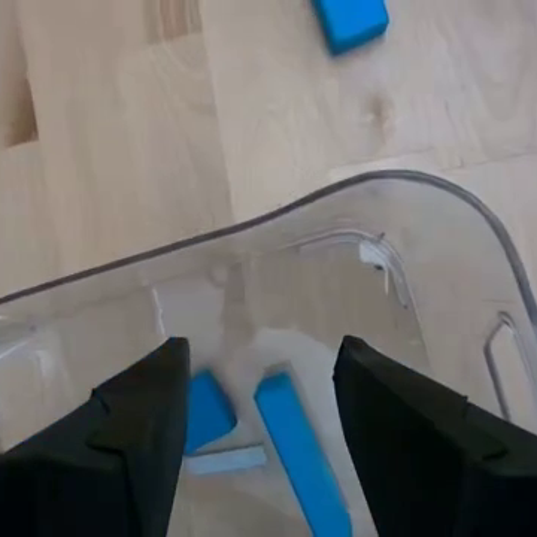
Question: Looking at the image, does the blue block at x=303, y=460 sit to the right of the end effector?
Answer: Yep.

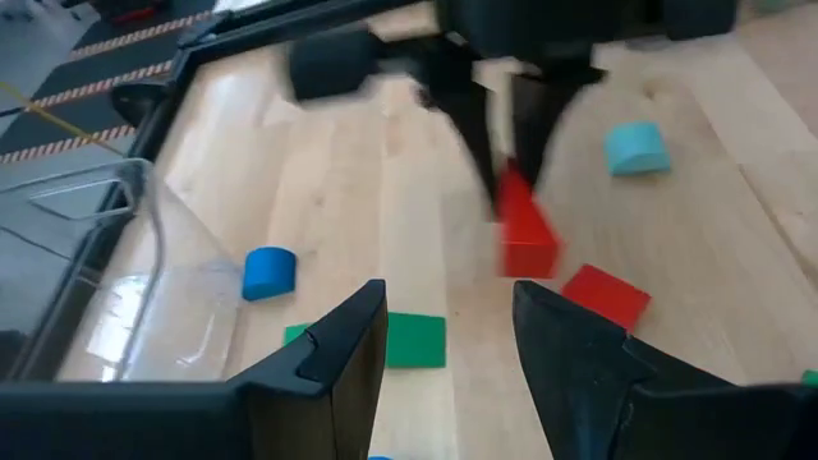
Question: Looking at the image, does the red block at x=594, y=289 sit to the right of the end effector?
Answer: Yep.

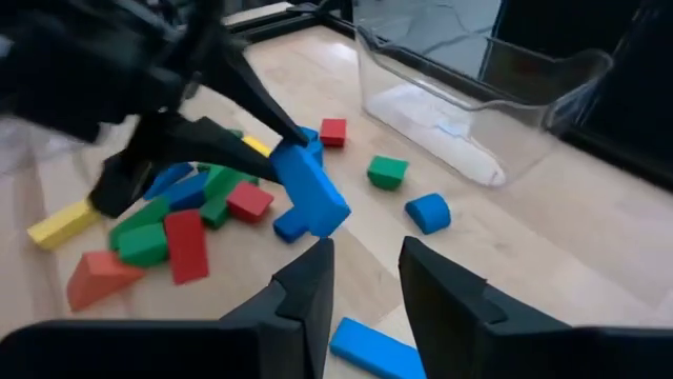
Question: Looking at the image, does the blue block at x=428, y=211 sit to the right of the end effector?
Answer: Yep.

